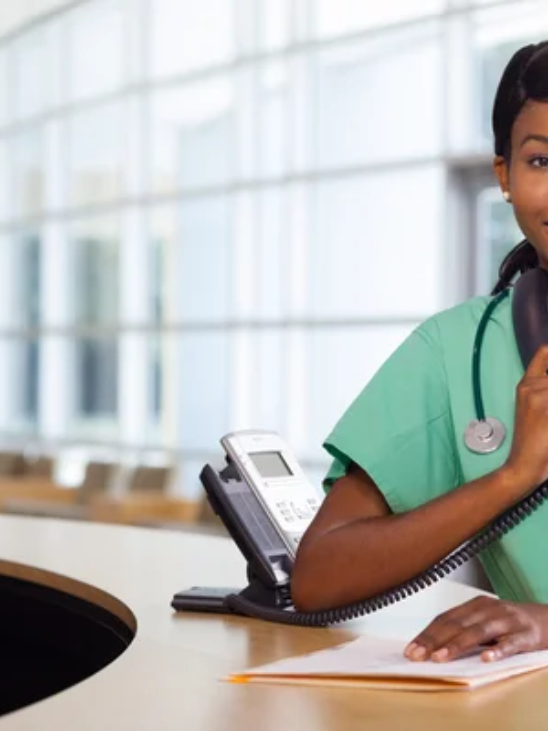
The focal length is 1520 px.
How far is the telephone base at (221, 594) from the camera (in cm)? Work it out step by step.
Opposite edges: (171, 600), (289, 599)
Physical size ≈ 15.3 cm
Size in pixels = √((289 - 171)² + (600 - 599)²) = 118 px
Depth = focal length · physical size / size in pixels = 1520 · 15.3 / 118 = 197.1 cm
